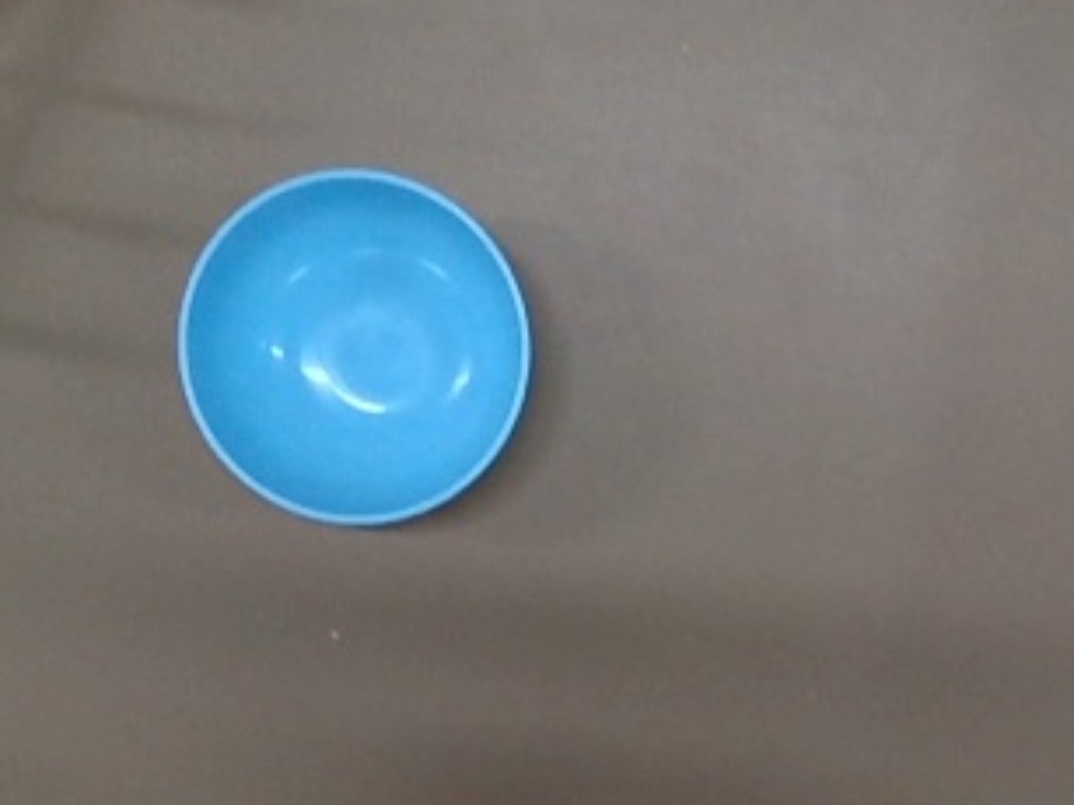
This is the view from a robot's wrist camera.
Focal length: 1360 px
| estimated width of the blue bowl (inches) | 5.4 |
